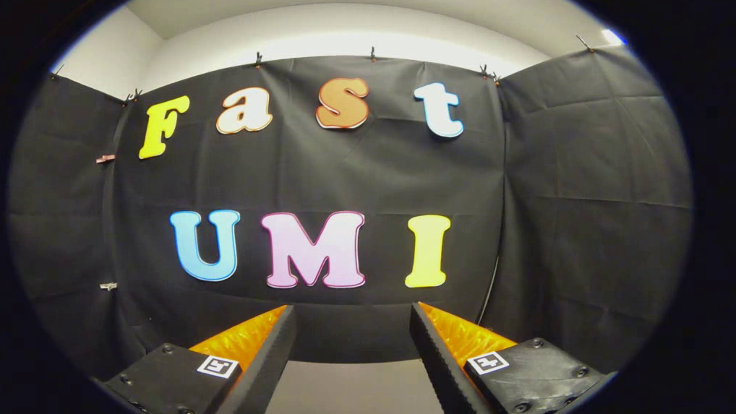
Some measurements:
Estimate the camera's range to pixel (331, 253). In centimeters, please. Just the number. 78.8
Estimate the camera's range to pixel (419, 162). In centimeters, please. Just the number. 82.6
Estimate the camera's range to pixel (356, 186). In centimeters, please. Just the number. 80.5
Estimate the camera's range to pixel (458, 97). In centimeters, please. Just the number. 84.3
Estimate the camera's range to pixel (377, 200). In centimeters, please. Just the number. 80.9
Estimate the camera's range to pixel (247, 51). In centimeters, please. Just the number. 79.9
